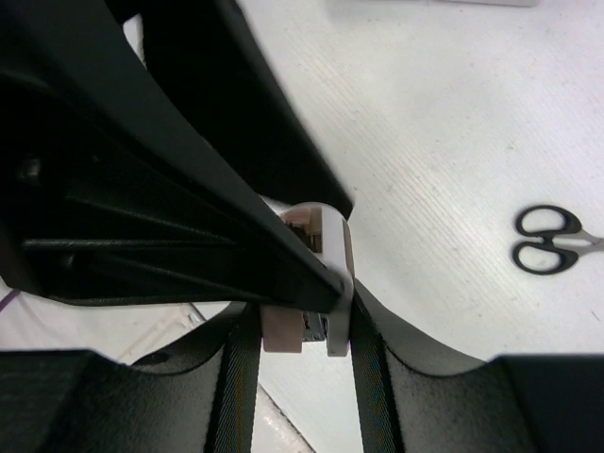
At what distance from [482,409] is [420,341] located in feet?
0.14

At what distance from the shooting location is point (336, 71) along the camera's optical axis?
322mm

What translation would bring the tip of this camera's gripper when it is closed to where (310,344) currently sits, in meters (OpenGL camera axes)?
(0.003, -0.086, -0.193)

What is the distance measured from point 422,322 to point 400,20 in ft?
0.86

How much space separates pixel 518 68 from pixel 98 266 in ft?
1.12

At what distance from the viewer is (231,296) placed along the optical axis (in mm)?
102

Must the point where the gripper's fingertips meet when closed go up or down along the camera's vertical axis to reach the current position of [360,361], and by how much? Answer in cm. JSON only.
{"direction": "down", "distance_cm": 1.9}

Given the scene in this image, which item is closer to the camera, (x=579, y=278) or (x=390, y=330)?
(x=390, y=330)

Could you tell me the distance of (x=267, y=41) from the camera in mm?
327

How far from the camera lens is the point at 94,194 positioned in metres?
0.08

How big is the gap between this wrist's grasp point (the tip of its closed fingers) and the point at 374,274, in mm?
192

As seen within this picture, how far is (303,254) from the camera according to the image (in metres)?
0.10

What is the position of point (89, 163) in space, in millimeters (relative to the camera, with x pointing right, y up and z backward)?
(-44, 14, -74)

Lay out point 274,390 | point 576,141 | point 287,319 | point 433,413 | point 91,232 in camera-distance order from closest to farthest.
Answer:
1. point 433,413
2. point 91,232
3. point 287,319
4. point 576,141
5. point 274,390

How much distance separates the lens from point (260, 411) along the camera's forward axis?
35.0 centimetres

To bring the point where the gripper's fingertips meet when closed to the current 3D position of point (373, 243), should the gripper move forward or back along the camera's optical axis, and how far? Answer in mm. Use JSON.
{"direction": "forward", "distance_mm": 180}

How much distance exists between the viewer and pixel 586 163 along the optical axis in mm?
303

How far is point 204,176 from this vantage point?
0.08 m

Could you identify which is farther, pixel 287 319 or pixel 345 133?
pixel 345 133

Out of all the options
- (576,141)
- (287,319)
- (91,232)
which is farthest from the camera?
(576,141)

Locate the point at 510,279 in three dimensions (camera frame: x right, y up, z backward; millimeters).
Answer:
(173, -41, -317)

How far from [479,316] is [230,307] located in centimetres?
28.1

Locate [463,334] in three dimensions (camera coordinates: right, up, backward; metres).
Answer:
(0.136, -0.090, -0.325)

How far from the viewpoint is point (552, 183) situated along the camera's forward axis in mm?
307

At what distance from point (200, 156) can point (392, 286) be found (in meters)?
0.28

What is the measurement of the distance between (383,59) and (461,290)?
210 millimetres

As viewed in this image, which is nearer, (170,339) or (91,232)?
(91,232)
